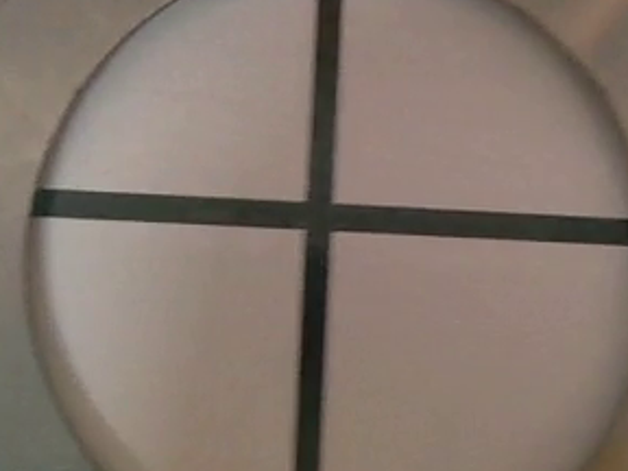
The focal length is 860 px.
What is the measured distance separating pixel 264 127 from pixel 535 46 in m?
0.042

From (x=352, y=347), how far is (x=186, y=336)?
23 millimetres

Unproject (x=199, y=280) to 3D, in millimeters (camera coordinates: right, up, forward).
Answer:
(-16, -6, 123)

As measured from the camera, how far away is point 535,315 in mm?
121

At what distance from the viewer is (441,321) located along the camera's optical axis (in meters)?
0.121

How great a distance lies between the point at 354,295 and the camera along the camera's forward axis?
0.122 metres

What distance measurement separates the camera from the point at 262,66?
0.126 metres

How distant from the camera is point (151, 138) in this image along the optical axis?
125mm

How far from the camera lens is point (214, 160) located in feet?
0.409

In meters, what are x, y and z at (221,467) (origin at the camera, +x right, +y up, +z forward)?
(-0.013, -0.032, 0.119)

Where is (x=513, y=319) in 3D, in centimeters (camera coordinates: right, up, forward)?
(2.9, -1.2, 12.1)

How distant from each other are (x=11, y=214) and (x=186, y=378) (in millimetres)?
33

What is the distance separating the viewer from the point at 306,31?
0.416 feet

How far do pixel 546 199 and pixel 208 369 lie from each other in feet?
0.177

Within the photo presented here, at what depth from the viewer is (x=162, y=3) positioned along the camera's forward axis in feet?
0.417

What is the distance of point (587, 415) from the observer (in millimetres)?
119
